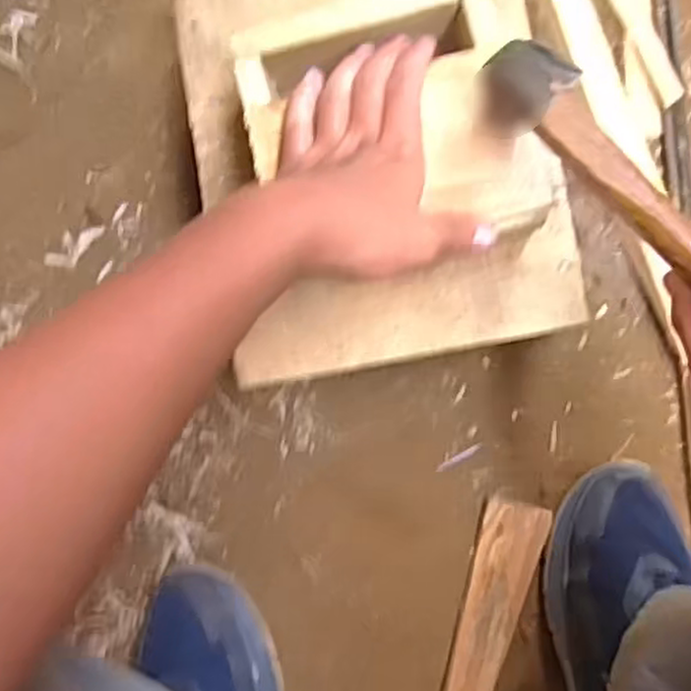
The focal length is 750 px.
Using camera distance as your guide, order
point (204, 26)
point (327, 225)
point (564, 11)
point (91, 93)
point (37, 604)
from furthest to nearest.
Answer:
point (91, 93) > point (564, 11) > point (204, 26) > point (327, 225) > point (37, 604)

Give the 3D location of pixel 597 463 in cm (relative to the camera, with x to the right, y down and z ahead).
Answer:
(20.0, 9.3, 58.5)

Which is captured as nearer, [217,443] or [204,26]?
[204,26]

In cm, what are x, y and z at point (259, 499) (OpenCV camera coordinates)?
(-6.6, 12.1, 60.1)

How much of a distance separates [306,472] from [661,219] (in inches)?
13.59

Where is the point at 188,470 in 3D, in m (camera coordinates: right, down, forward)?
(-0.126, 0.101, 0.624)

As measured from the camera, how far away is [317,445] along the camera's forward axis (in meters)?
0.590

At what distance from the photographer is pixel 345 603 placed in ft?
1.874

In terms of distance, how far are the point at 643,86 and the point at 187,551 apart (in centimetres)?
53.4

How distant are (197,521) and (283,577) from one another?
3.70 inches

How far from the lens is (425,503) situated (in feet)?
1.852

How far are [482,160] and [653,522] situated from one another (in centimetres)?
30.8

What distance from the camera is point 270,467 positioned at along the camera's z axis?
600 mm

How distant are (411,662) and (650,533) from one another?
19.9cm

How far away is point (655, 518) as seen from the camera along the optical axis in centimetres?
54.8

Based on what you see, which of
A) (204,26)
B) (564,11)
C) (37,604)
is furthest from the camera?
(564,11)

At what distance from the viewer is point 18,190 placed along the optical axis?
0.669 meters

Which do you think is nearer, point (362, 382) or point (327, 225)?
point (327, 225)

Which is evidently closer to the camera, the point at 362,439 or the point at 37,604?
the point at 37,604

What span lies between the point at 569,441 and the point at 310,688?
0.269 metres

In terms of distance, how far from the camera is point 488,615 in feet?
1.806

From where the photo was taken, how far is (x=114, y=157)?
0.645 m

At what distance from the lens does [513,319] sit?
47.7cm
